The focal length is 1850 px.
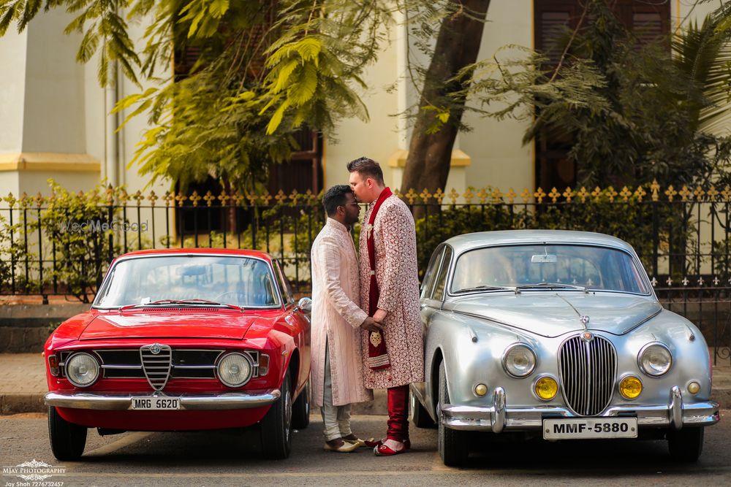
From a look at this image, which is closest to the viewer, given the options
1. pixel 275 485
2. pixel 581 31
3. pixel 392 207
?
pixel 275 485

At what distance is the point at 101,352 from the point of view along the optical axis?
1181 cm

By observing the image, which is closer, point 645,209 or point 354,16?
point 354,16

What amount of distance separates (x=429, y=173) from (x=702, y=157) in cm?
525

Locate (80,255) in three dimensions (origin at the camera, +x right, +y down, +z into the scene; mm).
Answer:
(-3657, 150, 23709)

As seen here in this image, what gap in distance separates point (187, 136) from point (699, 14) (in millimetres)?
12445

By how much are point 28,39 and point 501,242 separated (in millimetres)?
17597

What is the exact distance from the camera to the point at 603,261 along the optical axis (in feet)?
45.4

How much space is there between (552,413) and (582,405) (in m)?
0.22

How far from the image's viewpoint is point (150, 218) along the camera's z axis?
30766mm

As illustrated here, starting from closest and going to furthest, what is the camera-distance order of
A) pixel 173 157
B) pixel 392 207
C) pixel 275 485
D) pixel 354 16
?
pixel 275 485, pixel 392 207, pixel 354 16, pixel 173 157

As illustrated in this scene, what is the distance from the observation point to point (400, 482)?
444 inches

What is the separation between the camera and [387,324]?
13.1 m

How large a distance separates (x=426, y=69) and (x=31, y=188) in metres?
9.84

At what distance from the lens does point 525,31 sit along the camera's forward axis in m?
31.5

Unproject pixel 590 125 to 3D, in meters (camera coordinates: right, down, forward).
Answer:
(3.17, -1.66, 26.01)

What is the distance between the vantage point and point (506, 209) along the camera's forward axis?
24344 mm

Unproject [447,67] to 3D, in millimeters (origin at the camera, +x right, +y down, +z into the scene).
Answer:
(983, -2124, 22262)

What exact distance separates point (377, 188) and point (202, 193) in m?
19.0

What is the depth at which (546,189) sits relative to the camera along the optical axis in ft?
106

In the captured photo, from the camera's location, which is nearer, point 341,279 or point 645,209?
point 341,279

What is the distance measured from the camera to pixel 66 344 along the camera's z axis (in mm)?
11862

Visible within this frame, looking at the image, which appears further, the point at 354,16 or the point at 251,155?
the point at 251,155
